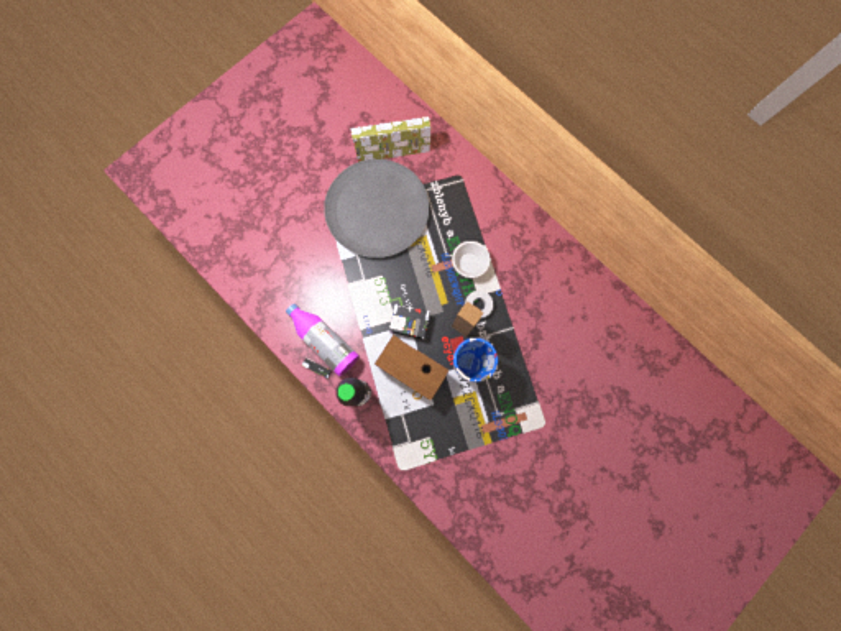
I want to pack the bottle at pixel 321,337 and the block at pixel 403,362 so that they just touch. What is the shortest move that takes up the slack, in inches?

around 1.7in

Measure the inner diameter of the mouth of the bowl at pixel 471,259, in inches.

around 3.1in

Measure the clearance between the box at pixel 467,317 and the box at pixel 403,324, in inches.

around 2.3in

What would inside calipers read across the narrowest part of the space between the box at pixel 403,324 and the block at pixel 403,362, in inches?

around 0.5in

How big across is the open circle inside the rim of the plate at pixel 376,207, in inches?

around 10.0in

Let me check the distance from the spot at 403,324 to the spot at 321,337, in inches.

around 7.3in

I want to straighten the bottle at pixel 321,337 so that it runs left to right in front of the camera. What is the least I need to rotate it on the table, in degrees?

around 44°

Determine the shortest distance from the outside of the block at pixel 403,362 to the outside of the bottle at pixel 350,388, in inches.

around 1.7in

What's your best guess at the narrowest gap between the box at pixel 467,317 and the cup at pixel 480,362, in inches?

around 0.8in

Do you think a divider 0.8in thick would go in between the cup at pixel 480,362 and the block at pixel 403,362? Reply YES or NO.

NO

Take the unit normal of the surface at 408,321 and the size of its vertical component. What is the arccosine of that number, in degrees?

around 0°

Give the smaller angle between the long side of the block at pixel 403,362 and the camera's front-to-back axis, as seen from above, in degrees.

around 61°

